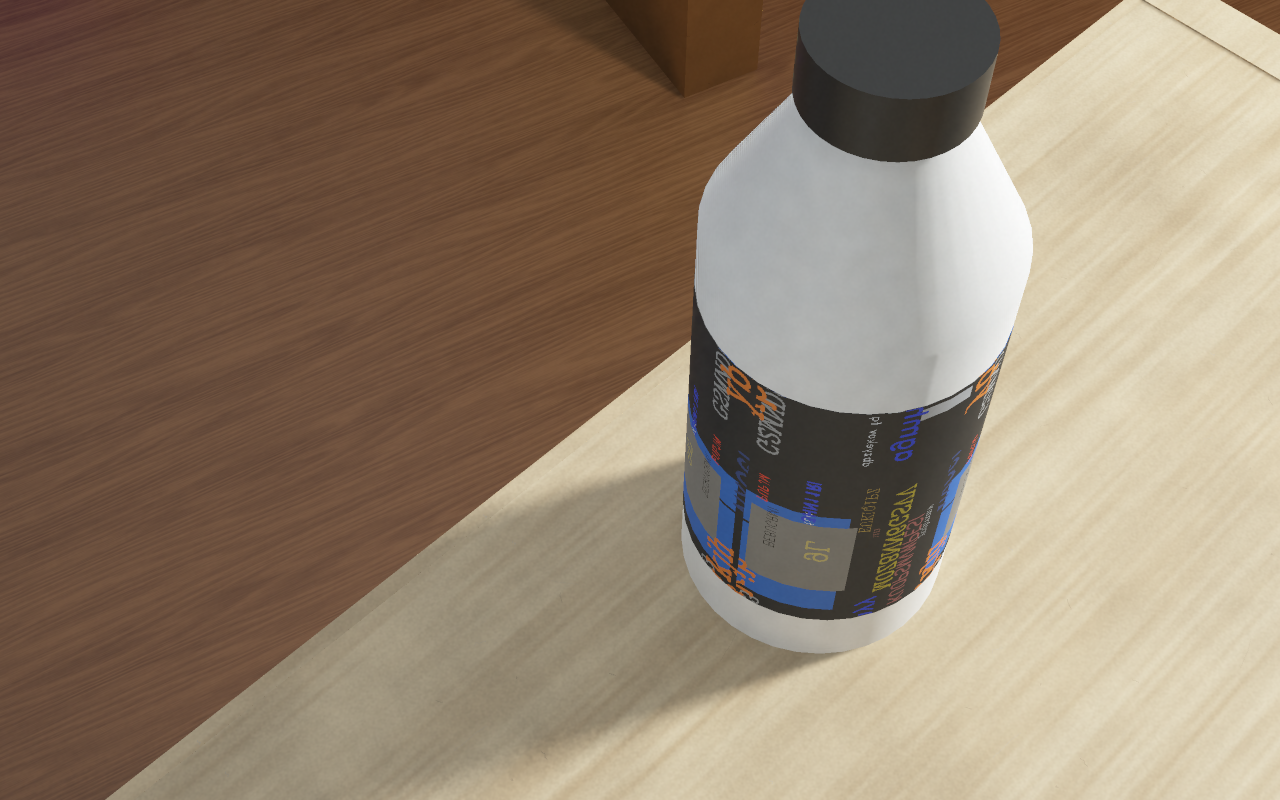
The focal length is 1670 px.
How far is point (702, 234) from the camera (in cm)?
28.3
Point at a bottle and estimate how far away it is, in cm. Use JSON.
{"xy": [849, 326], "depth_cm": 26.7}
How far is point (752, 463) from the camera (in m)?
0.304
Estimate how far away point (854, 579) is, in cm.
32.7
